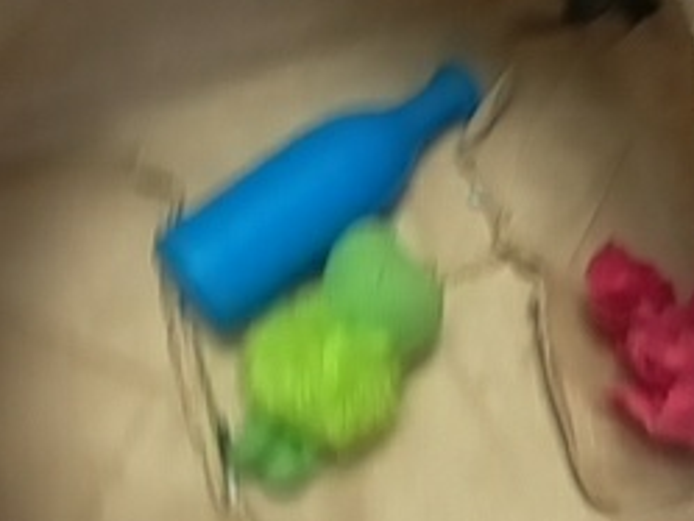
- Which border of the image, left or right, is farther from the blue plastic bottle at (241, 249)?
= right
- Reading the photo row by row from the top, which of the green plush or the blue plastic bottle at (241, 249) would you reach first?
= the blue plastic bottle
